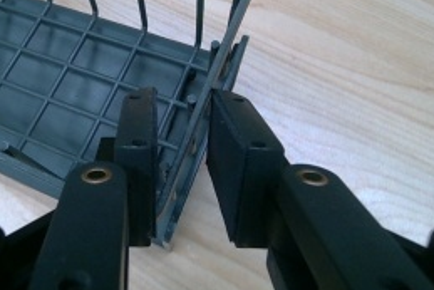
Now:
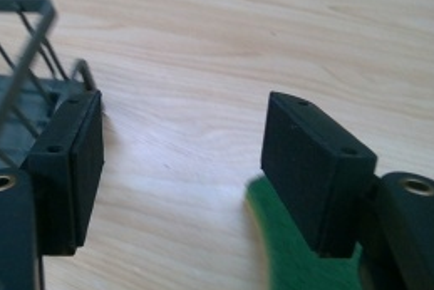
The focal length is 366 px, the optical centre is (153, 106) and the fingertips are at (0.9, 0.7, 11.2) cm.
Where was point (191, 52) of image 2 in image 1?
[352, 68]
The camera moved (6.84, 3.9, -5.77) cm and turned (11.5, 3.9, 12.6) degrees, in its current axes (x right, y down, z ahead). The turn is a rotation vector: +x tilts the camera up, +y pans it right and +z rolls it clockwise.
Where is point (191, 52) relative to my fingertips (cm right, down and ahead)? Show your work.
In image 1: (352, 68)
Lens distortion: small
Without the rotation = (352, 68) rotated by (-11.5, -3.9, -12.6) degrees = (314, 103)
Disparity in x = 314 - 191 = 123 px
Pixels from centre = 314 - 153 = 161 px
Depth = (focal length × move right - pixels from centre × move ahead) / disparity = (366 × 6.84 - 161 × (-5.77)) / 123 = (2503.44 - (-928.97)) / 123 = 3432.41 / 123 = 27.9 cm
Right of the camera = (x - centre x) × depth / focal length = (191 - 153) × 27.9 / 366 = 2.9 cm
Down from the camera = (y - centre y) × depth / focal length = (52 - 106) × 27.9 / 366 = -4.1 cm
From the fingertips = (right, down, depth) - fingertips = (2.9, -4.1, 27.9) - (0.9, 0.7, 11.2) = (2.0, -4.8, 16.7) cm
If I closed now, would that point be between the fingertips? no
